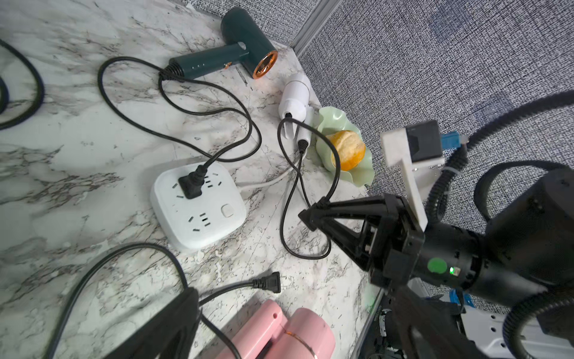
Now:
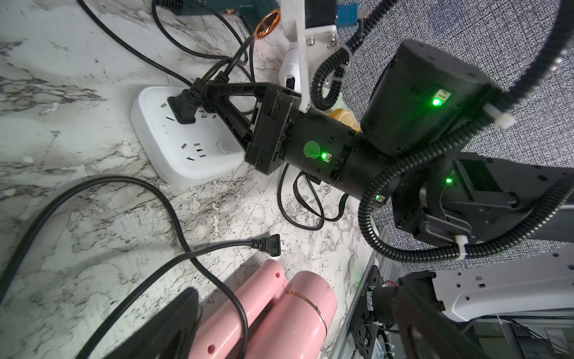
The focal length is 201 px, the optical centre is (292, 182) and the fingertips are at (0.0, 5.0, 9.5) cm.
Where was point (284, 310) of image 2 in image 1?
[281, 352]
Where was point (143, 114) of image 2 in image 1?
[158, 198]
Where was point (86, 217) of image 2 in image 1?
[110, 283]
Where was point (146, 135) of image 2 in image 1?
[159, 214]
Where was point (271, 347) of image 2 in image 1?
out of view
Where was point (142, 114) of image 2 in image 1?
[156, 198]
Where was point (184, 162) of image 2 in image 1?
[191, 234]
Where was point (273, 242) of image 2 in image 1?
[273, 280]
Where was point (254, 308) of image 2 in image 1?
[251, 352]
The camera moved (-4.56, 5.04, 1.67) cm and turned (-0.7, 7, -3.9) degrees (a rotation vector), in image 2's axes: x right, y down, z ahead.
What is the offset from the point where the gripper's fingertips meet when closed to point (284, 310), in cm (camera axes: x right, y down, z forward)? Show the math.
Match in image 1: (281, 352)
Lens distortion: small
Corrected for the turn = (281, 352) rotated by (0.7, -7, 3.9) degrees = (245, 349)
Disparity in x = 245 - 284 = -39 px
Pixels from centre = 245 - 292 = -47 px
Depth = (focal length * move right - pixels from centre * move ahead) / disparity = (201 * (-4.56) - (-47) * 1.67) / (-39) = (-916.56 - (-78.49)) / (-39) = -838.07 / (-39) = 21.5 cm
Right of the camera: about -0.9 cm
Down from the camera: about 12.8 cm
Offset = (right, down, depth) - fingertips = (-0.9, 12.8, 21.5) - (0.0, 5.0, 9.5) = (-0.9, 7.8, 12.0) cm
Between the fingers? no
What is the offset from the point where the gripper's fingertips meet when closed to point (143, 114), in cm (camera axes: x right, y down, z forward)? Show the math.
Match in image 1: (158, 198)
Lens distortion: small, but non-square pixels can throw off triangulation
Depth by eye: about 18.3 cm
Right of the camera: about -13.7 cm
Down from the camera: about -5.9 cm
Offset = (right, down, depth) - fingertips = (-13.7, -5.9, 18.3) - (0.0, 5.0, 9.5) = (-13.7, -10.9, 8.8) cm
Between the fingers? no
